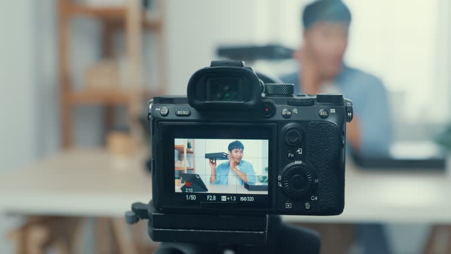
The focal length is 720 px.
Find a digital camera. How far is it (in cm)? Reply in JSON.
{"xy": [247, 147], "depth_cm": 46.7}
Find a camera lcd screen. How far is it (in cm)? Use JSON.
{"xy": [214, 153], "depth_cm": 46.4}
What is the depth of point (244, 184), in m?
0.468
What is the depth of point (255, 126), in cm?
47.2
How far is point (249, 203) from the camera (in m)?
0.469
